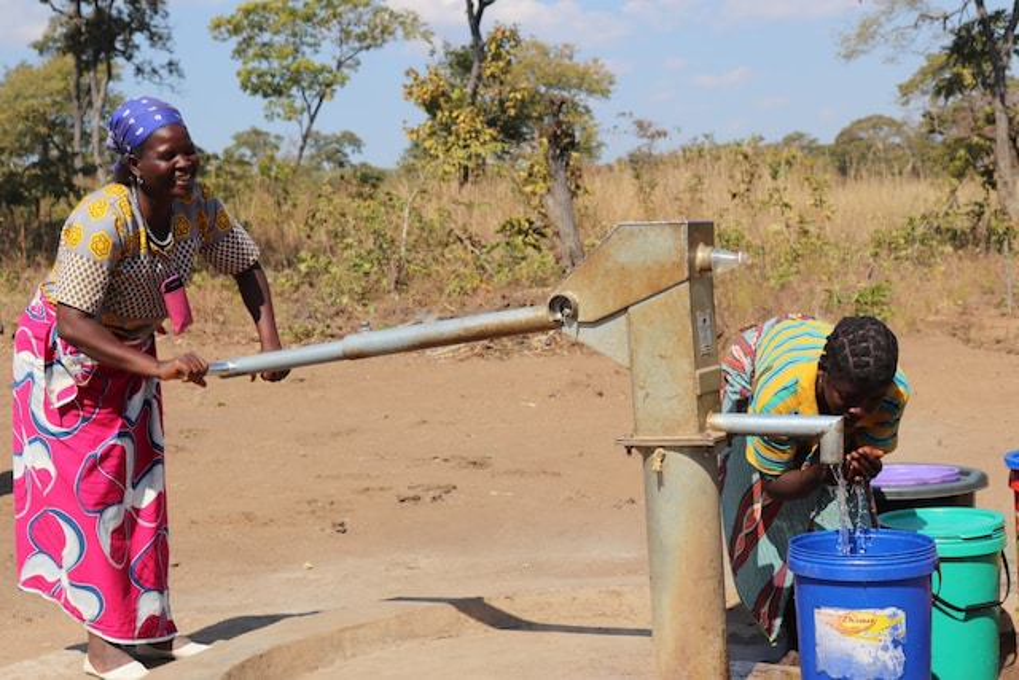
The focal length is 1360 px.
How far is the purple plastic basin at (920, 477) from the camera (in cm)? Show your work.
Edge pixels: (871, 480), (960, 473)
True span ≈ 25.4 cm
Span in pixels = √((960 - 871)² + (480 - 473)²) = 89 px
Depth = focal length × true span / span in pixels = 1360 × 25.4 / 89 = 388.1 cm
